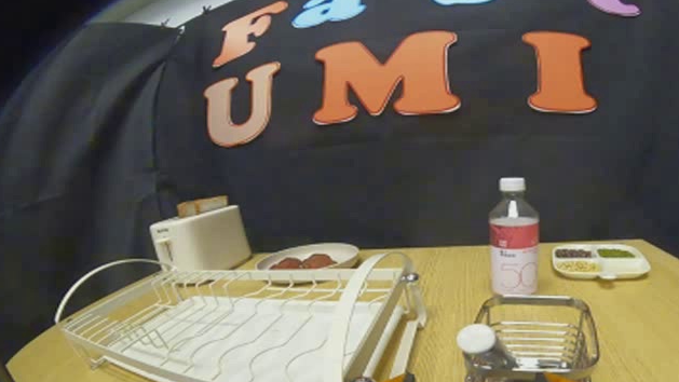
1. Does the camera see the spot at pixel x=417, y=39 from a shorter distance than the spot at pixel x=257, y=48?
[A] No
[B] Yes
[B] Yes
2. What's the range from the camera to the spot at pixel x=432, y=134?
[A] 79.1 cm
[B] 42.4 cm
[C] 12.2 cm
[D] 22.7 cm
[A] 79.1 cm
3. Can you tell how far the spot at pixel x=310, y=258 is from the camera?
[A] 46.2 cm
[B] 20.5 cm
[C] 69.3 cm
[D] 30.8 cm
[C] 69.3 cm
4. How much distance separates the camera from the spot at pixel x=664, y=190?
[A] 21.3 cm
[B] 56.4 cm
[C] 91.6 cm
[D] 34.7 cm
[B] 56.4 cm
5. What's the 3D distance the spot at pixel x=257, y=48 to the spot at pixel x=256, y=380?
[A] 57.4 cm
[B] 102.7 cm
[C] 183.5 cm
[B] 102.7 cm
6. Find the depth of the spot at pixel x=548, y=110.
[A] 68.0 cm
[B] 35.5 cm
[A] 68.0 cm
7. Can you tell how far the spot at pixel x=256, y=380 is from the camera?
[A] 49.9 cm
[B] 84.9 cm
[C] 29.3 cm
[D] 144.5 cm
[C] 29.3 cm
